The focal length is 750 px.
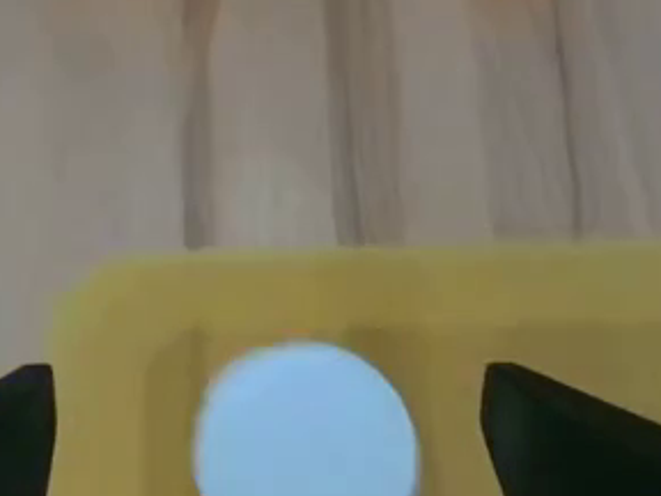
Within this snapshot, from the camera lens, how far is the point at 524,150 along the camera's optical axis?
241mm

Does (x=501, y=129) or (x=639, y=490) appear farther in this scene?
(x=501, y=129)

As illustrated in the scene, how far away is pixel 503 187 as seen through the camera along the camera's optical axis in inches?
9.35

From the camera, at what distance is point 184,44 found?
0.246m

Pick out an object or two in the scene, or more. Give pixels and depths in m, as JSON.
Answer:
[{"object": "white-capped bottle", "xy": [308, 453], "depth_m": 0.150}]

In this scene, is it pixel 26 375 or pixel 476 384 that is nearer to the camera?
pixel 26 375

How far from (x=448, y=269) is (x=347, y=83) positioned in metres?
0.068

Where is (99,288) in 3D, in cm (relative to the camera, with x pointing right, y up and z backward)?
(-7.2, -1.2, -22.4)

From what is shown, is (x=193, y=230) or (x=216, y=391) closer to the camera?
(x=216, y=391)

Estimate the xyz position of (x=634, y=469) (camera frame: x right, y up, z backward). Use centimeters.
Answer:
(3.0, -2.2, -8.0)

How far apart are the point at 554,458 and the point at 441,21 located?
18.6cm

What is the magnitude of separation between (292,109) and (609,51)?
0.099 m

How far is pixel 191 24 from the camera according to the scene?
0.248m

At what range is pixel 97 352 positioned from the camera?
0.720 ft

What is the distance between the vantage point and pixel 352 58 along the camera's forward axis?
247 millimetres

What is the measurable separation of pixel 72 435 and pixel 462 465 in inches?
4.48

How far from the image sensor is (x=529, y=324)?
22.7cm

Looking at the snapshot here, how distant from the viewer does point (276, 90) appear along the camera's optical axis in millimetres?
243
